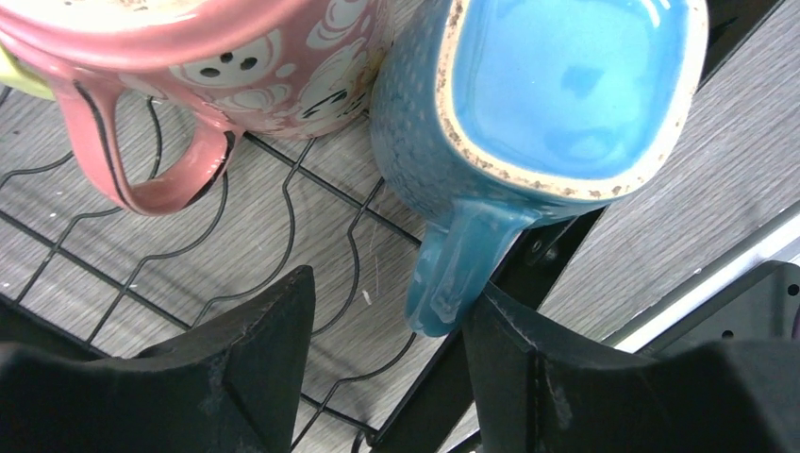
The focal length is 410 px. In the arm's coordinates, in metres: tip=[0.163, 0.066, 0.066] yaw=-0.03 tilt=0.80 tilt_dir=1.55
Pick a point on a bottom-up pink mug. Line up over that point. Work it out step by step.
Bottom-up pink mug: at (262, 63)
Where the gripper would land: (389, 257)
Offset right in the image ~ -0.024 m
Offset up in the image ~ 0.056 m
Image right, in the arm's axes = (cos(yaw), sin(yaw)) = (cos(-0.03), sin(-0.03)) = (1.000, -0.030)
Image up, in the arm's axes = (-sin(yaw), cos(yaw)) = (0.030, 1.000)
Move = offset right * image right + offset up * image up = -0.024 * (1.000, -0.030) + 0.056 * (0.030, 1.000) = (-0.022, 0.057) m
Target = tip + move = (0.163, 0.066) + (-0.022, 0.057) = (0.141, 0.123) m
Distance to move = sqrt((-0.022)**2 + 0.057**2) = 0.061 m
Lined up already (within 0.02 m)? 0.061 >= 0.02, so no
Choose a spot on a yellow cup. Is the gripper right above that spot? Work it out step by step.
Yellow cup: at (25, 84)
Where the gripper would land: (389, 257)
Offset right in the image ~ -0.119 m
Offset up in the image ~ 0.067 m
Image right, in the arm's axes = (cos(yaw), sin(yaw)) = (cos(-0.03), sin(-0.03)) = (1.000, -0.030)
Image up, in the arm's axes = (-sin(yaw), cos(yaw)) = (0.030, 1.000)
Move = offset right * image right + offset up * image up = -0.119 * (1.000, -0.030) + 0.067 * (0.030, 1.000) = (-0.117, 0.071) m
Target = tip + move = (0.163, 0.066) + (-0.117, 0.071) = (0.046, 0.137) m
Distance to move = sqrt((-0.117)**2 + 0.071**2) = 0.137 m
Lined up (within 0.02 m)? 0.137 >= 0.02, so no
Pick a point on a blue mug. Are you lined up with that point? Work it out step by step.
Blue mug: at (534, 92)
Where the gripper would land: (389, 257)
Offset right in the image ~ 0.028 m
Offset up in the image ~ 0.050 m
Image right, in the arm's axes = (cos(yaw), sin(yaw)) = (cos(-0.03), sin(-0.03)) = (1.000, -0.030)
Image up, in the arm's axes = (-sin(yaw), cos(yaw)) = (0.030, 1.000)
Move = offset right * image right + offset up * image up = 0.028 * (1.000, -0.030) + 0.050 * (0.030, 1.000) = (0.030, 0.049) m
Target = tip + move = (0.163, 0.066) + (0.030, 0.049) = (0.193, 0.115) m
Distance to move = sqrt(0.030**2 + 0.049**2) = 0.057 m
Lined up (within 0.02 m)? 0.057 >= 0.02, so no
